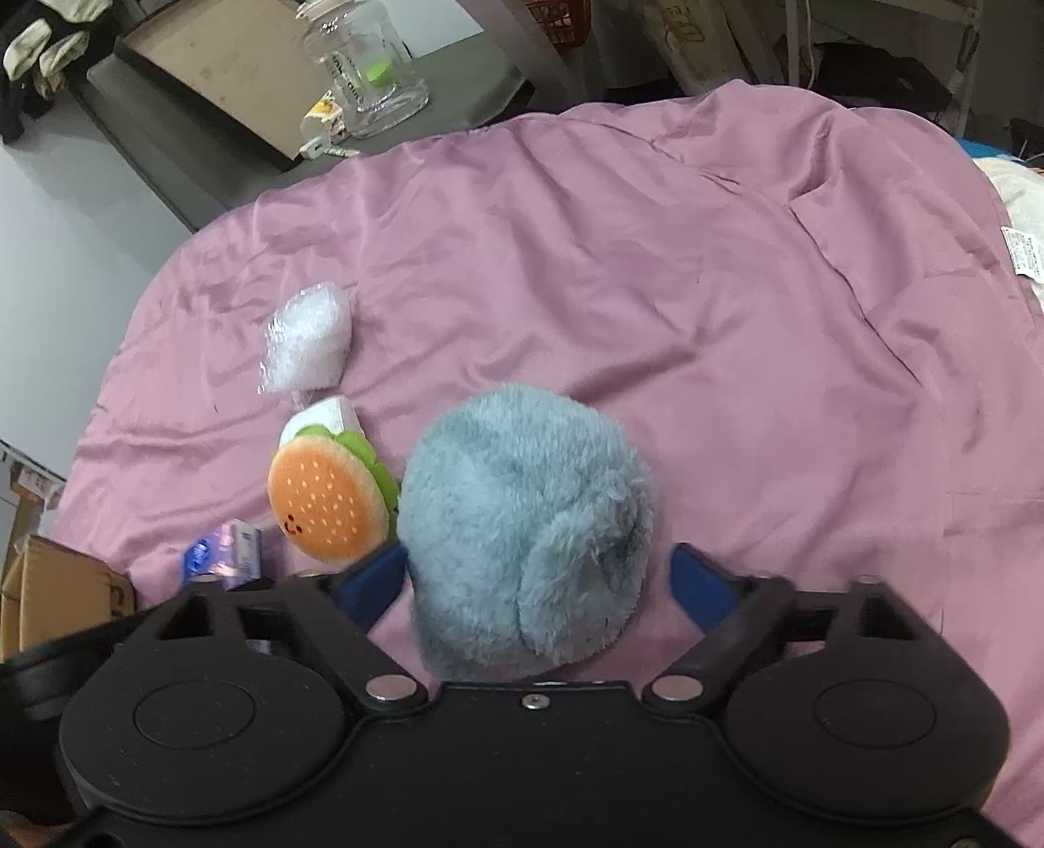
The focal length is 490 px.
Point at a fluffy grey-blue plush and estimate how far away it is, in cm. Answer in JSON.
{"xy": [527, 505], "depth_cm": 11.7}
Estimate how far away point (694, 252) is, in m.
0.227
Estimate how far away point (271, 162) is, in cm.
57.9
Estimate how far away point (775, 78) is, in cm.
47.3
